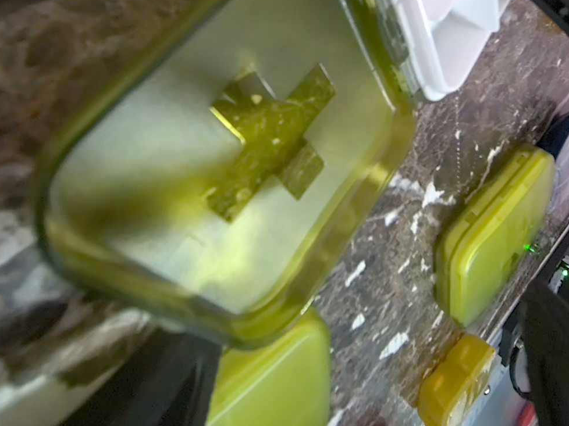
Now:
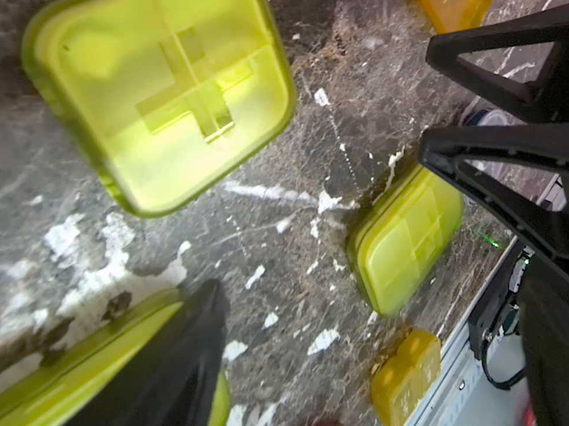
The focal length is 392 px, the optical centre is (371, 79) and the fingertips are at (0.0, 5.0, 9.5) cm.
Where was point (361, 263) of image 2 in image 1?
[453, 266]
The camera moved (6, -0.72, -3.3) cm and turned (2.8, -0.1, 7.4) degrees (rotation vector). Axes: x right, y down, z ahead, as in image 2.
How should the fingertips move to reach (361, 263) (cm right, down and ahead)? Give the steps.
Match in image 1: (453, 266)
Lens distortion: small
With the camera's turn undone = (453, 266) rotated by (-2.8, 0.1, -7.4) degrees = (481, 278)
Disparity in x = 481 − 361 = 120 px
Pixels from centre = 481 − 371 = 110 px
Depth = (focal length × move right − pixels from centre × move ahead) ÷ disparity = (392 × 6 − 110 × (-3.3)) ÷ 120 = (2352 − (-363)) ÷ 120 = 2715 ÷ 120 = 22.6 cm
Right of the camera ≈ -0.6 cm
Down from the camera ≈ 10.0 cm
From the fingertips = (right, down, depth) − fingertips = (-0.6, 10.0, 22.6) − (0.0, 5.0, 9.5) = (-0.6, 5.0, 13.1) cm
Would the fingertips close on that exact spot? no
